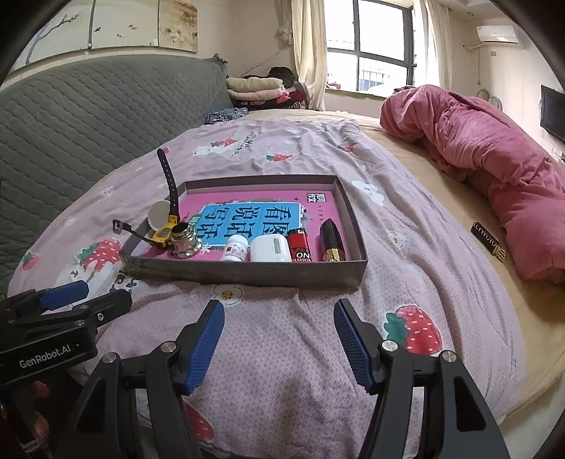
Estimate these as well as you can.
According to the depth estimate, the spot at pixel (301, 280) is twenty-two centimetres from the camera.
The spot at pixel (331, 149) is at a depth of sixty-one centimetres.
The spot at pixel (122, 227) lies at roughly twenty-one centimetres from the camera.
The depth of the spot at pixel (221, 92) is one hundred forty-one centimetres.
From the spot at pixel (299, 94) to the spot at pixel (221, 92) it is ninety-four centimetres.
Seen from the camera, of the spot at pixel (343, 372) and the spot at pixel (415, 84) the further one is the spot at pixel (415, 84).
